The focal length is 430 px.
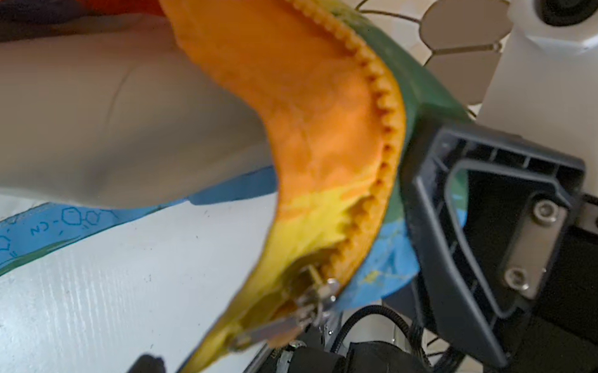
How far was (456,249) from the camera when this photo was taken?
0.113 metres

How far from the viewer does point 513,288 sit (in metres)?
0.133

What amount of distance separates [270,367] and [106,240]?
242 mm

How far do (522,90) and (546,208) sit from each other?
0.051m

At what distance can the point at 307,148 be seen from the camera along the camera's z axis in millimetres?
73

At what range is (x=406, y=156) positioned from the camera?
92 mm

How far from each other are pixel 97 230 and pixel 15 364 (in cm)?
7.4

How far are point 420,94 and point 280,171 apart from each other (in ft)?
0.139

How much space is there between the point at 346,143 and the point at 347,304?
1.56 inches

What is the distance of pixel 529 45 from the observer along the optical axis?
0.534 ft

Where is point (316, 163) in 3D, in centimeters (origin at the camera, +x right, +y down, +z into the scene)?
(0.3, -0.4, 7.5)

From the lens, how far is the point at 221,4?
87 mm

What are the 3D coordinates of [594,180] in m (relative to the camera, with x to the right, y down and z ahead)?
(0.102, -0.003, 0.152)

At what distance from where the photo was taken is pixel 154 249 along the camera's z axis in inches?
11.93

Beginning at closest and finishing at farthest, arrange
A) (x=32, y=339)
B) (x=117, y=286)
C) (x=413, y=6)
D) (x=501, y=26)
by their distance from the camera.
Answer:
(x=32, y=339) → (x=117, y=286) → (x=501, y=26) → (x=413, y=6)

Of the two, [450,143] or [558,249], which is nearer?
[450,143]

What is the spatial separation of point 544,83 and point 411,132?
100 millimetres

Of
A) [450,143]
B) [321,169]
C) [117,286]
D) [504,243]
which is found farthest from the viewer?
[117,286]

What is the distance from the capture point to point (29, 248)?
0.221 meters

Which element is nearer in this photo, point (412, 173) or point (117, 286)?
point (412, 173)

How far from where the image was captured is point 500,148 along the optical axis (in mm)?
113

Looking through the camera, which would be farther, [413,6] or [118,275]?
[413,6]

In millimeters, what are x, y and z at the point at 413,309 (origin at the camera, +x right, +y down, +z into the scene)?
(37, 36, 143)
